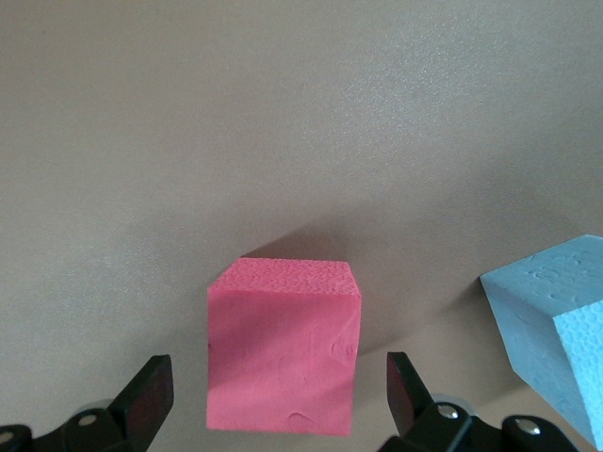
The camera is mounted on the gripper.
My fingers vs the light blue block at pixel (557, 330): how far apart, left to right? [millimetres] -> Something like 109 mm to the right.
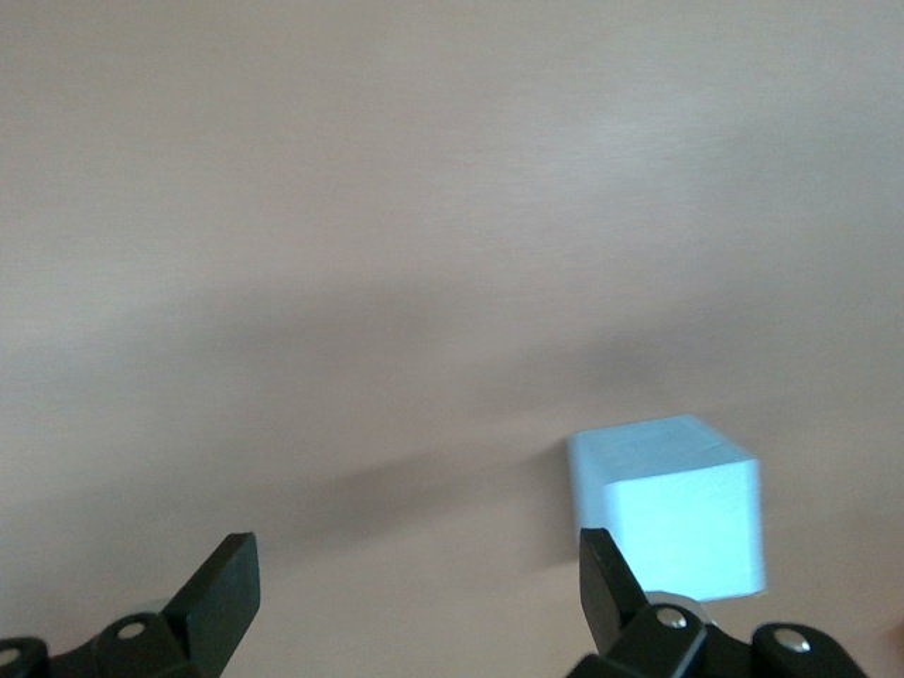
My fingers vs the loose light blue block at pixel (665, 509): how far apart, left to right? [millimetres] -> Something like 98 mm to the right.
